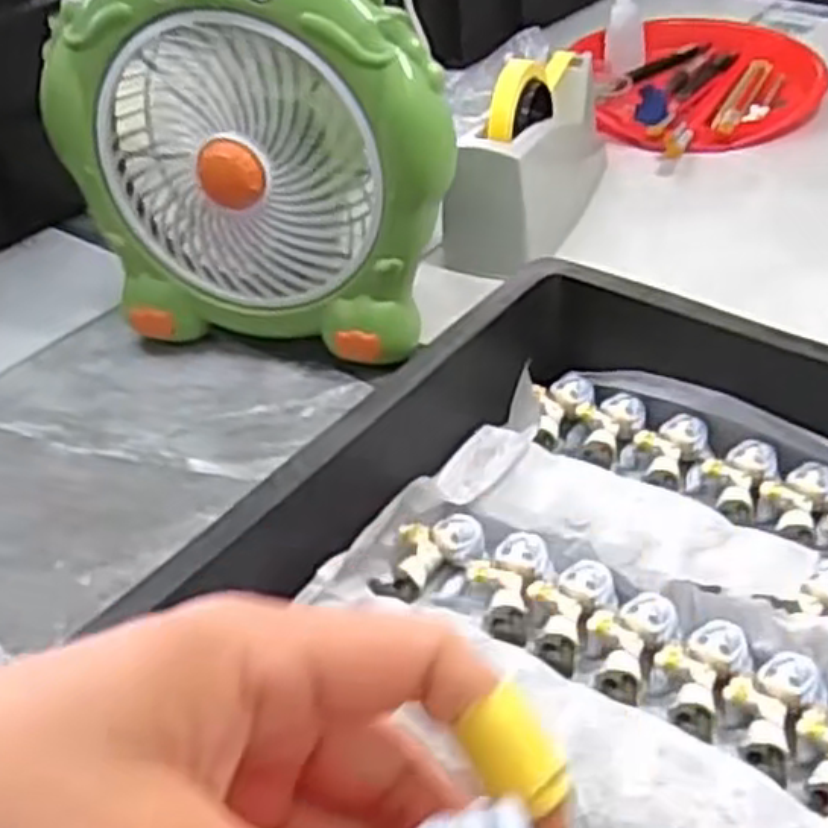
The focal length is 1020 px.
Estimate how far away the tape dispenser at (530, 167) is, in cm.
81.3
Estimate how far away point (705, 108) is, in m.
0.97
